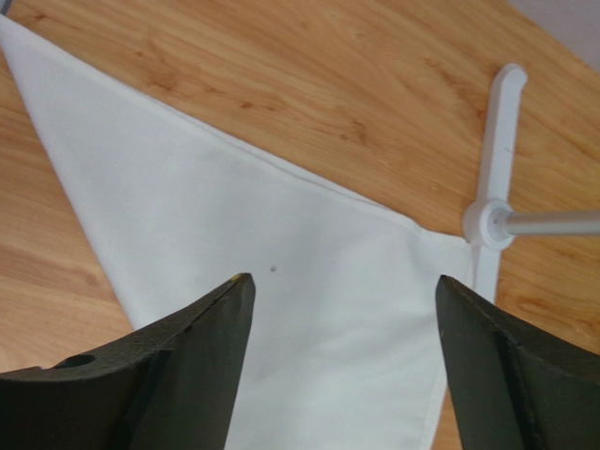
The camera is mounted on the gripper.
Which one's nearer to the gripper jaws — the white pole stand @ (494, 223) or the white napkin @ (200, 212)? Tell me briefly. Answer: The white napkin is nearer.
